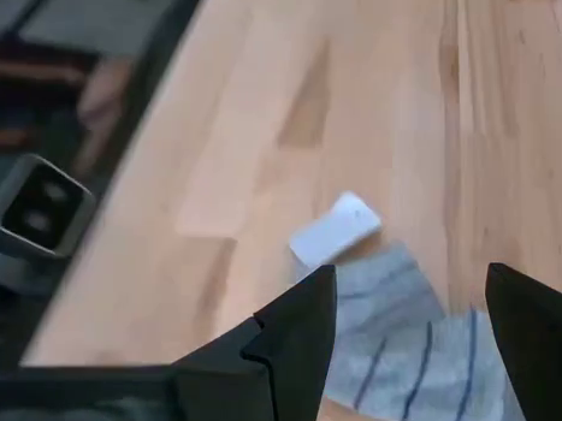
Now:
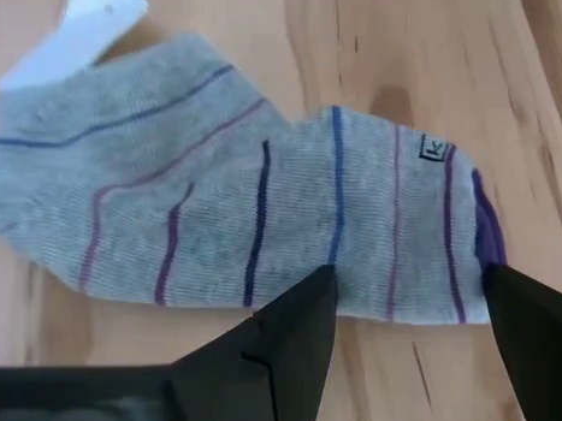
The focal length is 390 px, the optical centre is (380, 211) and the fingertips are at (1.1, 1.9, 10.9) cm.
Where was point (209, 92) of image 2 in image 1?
[402, 278]
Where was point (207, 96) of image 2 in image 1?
[400, 280]
